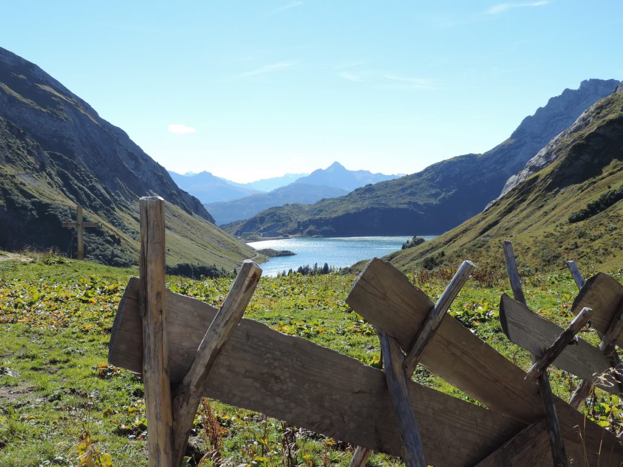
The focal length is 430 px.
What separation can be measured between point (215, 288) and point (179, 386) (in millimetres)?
15424

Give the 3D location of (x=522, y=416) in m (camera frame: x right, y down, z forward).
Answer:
(1.61, 1.39, 3.28)

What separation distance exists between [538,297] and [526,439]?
38.4 feet

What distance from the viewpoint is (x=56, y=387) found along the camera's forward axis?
720cm

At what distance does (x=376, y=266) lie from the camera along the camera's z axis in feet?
8.58

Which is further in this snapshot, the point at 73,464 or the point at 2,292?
the point at 2,292

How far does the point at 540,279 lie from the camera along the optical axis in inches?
735

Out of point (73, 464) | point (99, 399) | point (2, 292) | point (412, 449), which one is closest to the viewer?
point (412, 449)

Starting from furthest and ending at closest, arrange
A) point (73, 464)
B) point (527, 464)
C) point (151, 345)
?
1. point (73, 464)
2. point (527, 464)
3. point (151, 345)

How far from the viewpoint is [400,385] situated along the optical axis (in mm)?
2693

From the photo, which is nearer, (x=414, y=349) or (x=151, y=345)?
(x=151, y=345)

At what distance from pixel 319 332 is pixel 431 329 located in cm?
790

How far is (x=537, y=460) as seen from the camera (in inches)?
129

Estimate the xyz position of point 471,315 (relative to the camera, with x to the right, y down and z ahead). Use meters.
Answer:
(4.02, 2.06, 10.87)

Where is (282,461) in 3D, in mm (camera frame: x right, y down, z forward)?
(-321, 2532, 4801)

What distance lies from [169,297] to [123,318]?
24cm

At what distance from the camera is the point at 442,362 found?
2932 mm

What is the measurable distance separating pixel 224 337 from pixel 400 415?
1219mm

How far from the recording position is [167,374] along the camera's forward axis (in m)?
2.22

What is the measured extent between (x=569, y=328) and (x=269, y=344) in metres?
2.39

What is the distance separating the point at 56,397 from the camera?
683 centimetres

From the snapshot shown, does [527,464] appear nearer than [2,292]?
Yes

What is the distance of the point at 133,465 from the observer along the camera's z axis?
4902mm
